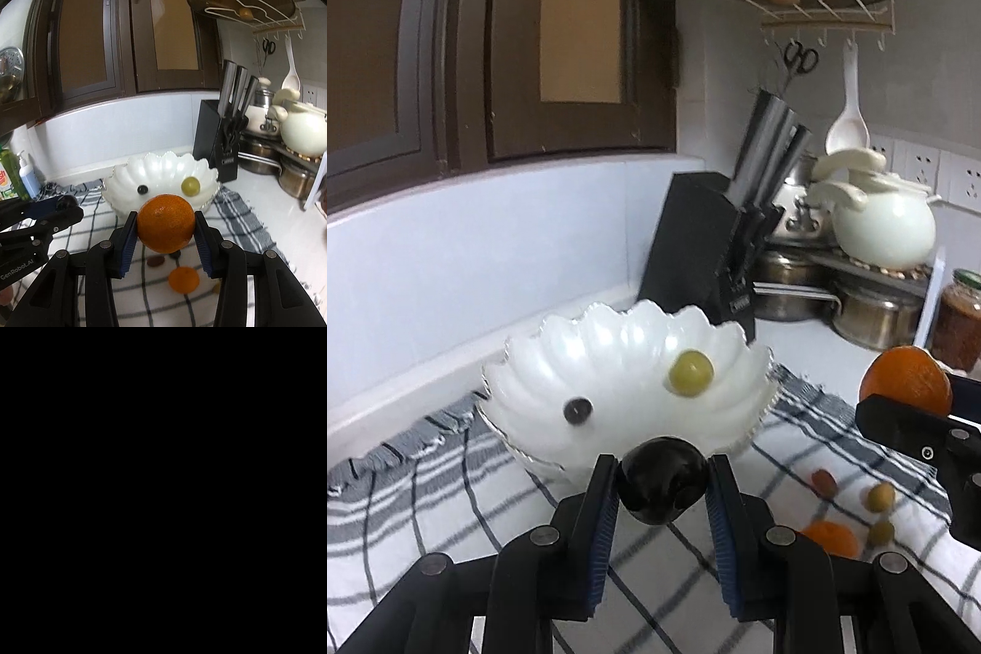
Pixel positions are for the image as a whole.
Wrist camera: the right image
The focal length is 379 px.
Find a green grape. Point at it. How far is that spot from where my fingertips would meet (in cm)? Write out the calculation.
Where the fingertips would meet: at (660, 467), depth ≈ 13.1 cm
Green grape: at (693, 373), depth ≈ 38.9 cm
Ahead = object depth − fingertip depth = 38.9 − 13.1 = 25.8 cm
Right of the fingertips ≈ 3.3 cm
Down from the fingertips ≈ -3.1 cm
Straight-line distance = √(ahead² + right² + down²) = √(25.8² + 3.3² + (-3.1)²) = 26.2 cm
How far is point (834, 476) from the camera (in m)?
0.315
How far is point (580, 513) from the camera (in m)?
0.088
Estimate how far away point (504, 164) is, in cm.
40.6
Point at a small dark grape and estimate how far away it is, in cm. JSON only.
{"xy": [578, 410], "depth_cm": 36.4}
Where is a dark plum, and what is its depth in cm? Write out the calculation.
Position in the image: (664, 480)
Edge pixels: (625, 508), (696, 448)
Span in the image = √((696 − 625)² + (508 − 448)²) = 93 px
True span ≈ 2.8 cm
Depth = focal length × true span ÷ span in the image = 379 × 2.8 ÷ 93 = 11.4 cm
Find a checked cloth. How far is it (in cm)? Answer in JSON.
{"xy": [359, 535], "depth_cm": 23.7}
